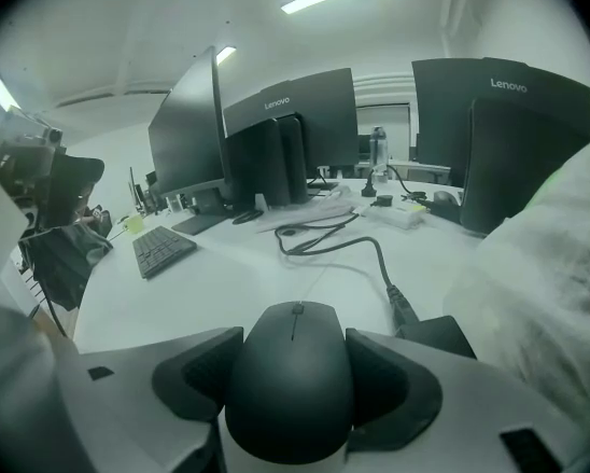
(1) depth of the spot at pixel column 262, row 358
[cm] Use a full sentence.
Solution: The depth of the spot at pixel column 262, row 358 is 8.2 centimetres.
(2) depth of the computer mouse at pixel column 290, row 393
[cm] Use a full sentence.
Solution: The depth of the computer mouse at pixel column 290, row 393 is 5.9 centimetres.
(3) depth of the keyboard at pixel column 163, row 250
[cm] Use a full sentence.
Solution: The depth of the keyboard at pixel column 163, row 250 is 32.3 centimetres.
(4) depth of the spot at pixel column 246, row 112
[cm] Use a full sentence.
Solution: The depth of the spot at pixel column 246, row 112 is 56.7 centimetres.
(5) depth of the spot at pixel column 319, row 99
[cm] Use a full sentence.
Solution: The depth of the spot at pixel column 319, row 99 is 44.6 centimetres.
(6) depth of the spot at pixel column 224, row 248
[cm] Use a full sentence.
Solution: The depth of the spot at pixel column 224, row 248 is 32.2 centimetres.
